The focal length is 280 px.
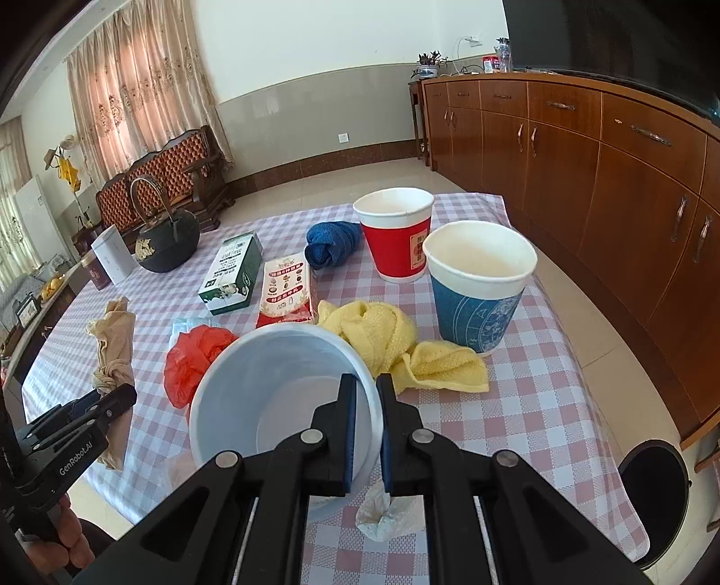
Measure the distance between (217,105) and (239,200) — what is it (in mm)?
991

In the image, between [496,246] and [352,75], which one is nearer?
[496,246]

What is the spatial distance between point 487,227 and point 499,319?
6.6 cm

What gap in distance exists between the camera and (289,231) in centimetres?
42.4

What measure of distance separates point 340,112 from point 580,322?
7.769 feet

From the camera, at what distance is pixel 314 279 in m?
0.27

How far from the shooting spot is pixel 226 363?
11.3cm

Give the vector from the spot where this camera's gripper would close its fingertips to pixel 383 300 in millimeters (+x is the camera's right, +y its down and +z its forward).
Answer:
(18, -45, 131)

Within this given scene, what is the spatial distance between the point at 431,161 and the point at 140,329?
2156mm

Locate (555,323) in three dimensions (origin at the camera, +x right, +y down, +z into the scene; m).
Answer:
(0.174, 0.012, 0.205)

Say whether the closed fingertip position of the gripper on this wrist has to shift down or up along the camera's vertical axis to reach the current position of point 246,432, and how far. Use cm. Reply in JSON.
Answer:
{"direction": "down", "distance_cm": 2.3}

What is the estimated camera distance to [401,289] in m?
0.27

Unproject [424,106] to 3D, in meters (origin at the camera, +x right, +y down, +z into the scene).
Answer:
(0.461, -1.531, 1.634)

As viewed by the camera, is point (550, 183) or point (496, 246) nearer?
point (496, 246)

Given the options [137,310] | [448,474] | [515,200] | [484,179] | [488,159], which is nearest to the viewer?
[448,474]

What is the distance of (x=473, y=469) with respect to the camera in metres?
0.06

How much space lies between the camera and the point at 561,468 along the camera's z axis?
0.12 meters

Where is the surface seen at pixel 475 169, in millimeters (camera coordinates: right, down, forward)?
(639, -793, 1327)

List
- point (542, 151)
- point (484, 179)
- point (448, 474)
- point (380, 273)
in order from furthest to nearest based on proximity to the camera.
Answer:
point (484, 179) → point (542, 151) → point (380, 273) → point (448, 474)

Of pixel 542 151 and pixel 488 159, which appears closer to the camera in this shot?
pixel 542 151

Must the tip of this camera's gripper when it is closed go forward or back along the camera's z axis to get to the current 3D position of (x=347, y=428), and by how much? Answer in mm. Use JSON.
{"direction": "back", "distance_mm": 50}

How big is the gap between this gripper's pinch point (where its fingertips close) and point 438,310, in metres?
0.09

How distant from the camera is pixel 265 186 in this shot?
234.4 cm

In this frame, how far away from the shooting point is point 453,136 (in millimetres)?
1417

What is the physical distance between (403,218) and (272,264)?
147 mm

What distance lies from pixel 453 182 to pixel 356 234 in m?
1.68

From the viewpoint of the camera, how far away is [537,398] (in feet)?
0.52
